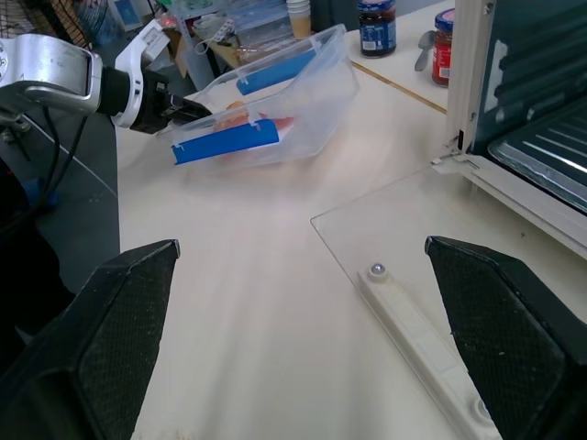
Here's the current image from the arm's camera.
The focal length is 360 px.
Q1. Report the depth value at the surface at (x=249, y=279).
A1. Its depth is about 11.8 in.

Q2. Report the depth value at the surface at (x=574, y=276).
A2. Its depth is about 9.1 in.

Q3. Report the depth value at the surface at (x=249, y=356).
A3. Its depth is about 9.8 in.

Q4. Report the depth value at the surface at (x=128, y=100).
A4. Its depth is about 14.8 in.

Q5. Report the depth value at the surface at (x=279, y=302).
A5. Its depth is about 10.8 in.

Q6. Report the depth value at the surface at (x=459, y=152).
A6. Its depth is about 12.1 in.

